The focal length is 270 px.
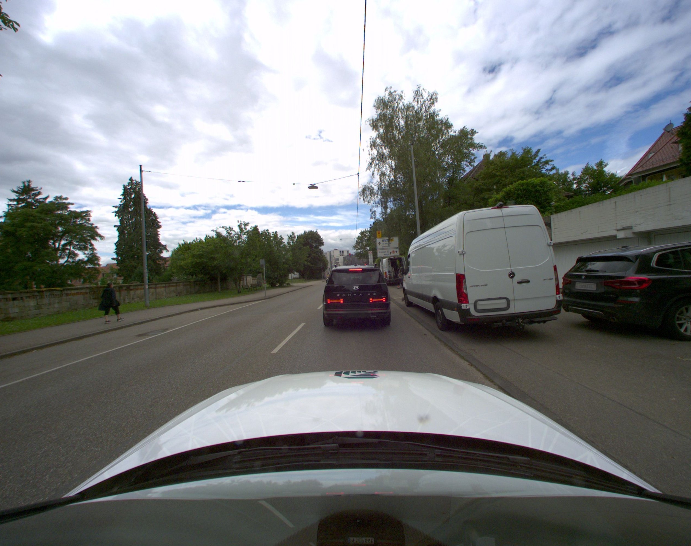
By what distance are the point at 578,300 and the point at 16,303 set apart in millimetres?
20640

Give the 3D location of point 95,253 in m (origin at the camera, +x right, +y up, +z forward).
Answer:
(-40.74, 3.21, 44.43)

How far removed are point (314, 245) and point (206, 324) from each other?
5151cm

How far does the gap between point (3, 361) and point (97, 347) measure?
1614mm

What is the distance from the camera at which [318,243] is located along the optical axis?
61.1 m

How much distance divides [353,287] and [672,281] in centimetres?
583

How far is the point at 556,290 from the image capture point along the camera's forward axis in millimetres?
4971

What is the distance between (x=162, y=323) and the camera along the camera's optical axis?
35.4 ft

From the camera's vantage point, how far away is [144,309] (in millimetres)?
14839

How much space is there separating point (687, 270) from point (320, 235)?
5993 cm

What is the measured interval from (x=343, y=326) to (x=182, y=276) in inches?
1095

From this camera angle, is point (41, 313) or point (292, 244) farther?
point (292, 244)

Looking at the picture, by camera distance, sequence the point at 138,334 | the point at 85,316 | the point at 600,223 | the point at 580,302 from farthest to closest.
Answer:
the point at 85,316 → the point at 600,223 → the point at 138,334 → the point at 580,302

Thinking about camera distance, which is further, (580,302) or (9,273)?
(9,273)

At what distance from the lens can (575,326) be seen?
218 inches

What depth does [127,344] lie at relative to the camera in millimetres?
7332

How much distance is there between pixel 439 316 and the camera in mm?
6404

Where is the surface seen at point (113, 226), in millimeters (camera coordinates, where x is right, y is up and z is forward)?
(-38922, 7782, 45654)

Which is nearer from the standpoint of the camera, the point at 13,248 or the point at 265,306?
the point at 265,306

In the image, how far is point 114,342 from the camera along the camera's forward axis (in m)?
7.68

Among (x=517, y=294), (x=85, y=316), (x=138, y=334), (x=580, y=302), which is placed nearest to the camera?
(x=517, y=294)

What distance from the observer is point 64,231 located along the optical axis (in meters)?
40.6

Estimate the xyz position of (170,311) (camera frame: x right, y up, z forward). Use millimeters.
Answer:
(-8881, -1949, 13768)
